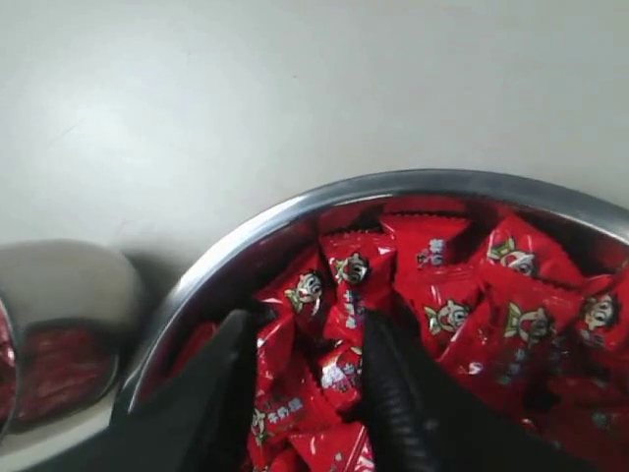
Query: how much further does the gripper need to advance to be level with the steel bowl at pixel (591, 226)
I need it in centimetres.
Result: 2.1cm
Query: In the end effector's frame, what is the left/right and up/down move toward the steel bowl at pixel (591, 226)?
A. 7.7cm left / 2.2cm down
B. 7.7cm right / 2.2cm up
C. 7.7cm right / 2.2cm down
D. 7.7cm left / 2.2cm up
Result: B
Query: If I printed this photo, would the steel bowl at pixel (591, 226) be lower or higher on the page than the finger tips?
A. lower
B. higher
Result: B
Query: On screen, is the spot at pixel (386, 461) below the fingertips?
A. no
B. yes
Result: B
